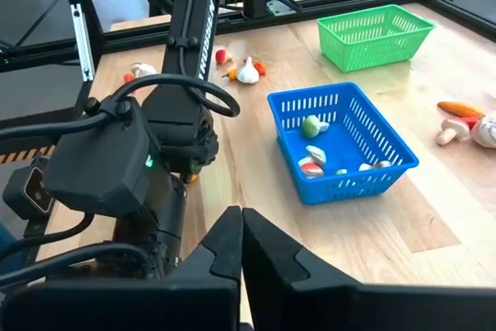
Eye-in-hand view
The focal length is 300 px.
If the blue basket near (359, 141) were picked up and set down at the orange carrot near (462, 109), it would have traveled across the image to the right.
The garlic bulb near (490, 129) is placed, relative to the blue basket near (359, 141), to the right in this shot.
